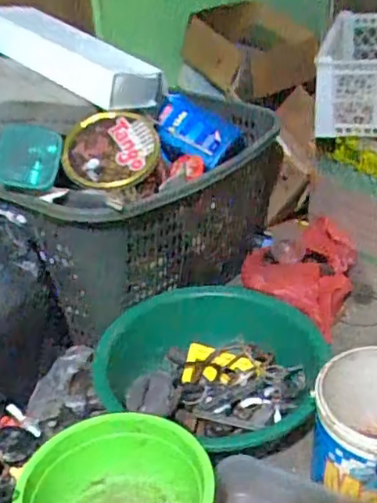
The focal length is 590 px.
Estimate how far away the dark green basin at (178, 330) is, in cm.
97.4
